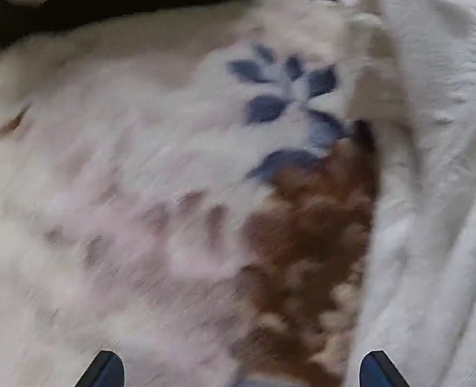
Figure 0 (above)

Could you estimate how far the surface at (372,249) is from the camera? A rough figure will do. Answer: 15 cm
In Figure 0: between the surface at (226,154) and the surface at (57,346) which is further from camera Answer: the surface at (226,154)
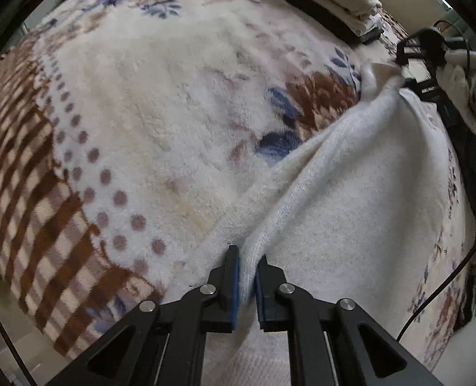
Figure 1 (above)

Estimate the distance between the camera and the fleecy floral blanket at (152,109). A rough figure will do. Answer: 14 cm
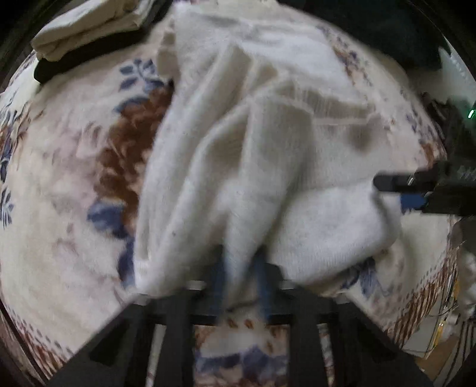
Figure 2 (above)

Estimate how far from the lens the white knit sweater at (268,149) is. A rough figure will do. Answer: 11 cm
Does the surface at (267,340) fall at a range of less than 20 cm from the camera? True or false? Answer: true
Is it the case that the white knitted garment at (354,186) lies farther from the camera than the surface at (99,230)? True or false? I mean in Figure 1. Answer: true
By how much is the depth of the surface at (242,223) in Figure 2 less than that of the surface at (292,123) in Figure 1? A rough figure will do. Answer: 7 cm
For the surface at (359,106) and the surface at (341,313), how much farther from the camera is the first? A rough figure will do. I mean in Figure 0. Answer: 3 cm
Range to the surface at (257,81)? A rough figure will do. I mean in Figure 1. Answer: 18 cm
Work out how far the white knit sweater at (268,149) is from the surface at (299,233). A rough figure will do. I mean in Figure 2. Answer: 6 cm
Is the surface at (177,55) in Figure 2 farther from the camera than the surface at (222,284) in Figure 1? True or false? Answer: true
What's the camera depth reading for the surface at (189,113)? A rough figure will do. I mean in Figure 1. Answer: 15 cm
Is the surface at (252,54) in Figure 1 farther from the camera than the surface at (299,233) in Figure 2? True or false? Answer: true
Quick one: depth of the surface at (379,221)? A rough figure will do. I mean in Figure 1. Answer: 15 cm
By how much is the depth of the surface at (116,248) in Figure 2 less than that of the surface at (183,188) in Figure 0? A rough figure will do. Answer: 5 cm
